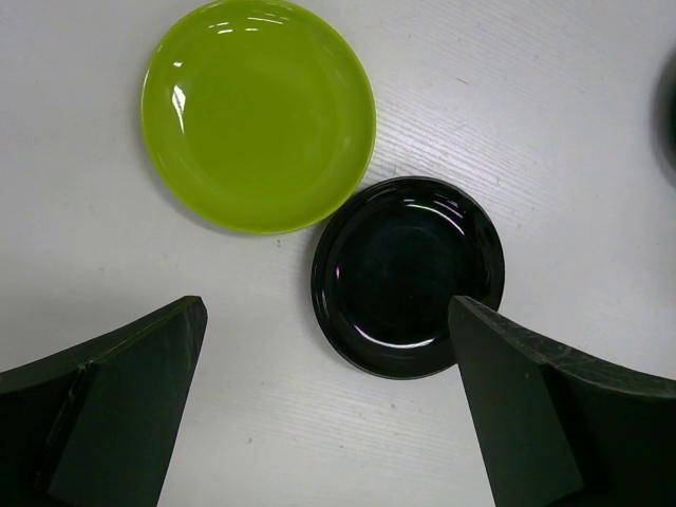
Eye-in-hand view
Determine whether the black plate @ (412, 243) lies to the right or left of the gripper in image coordinates.
Options: left | right
Answer: right
Horizontally in the photo, is the path from the lime green plate @ (259, 110) to the black plate @ (412, 243) to the right or to the left?
Options: right | left
Answer: right
Which way in the image, up or down, should the robot move the black plate @ (412, 243) to put it at the lime green plate @ (259, 110)?
Options: up | down
Answer: up
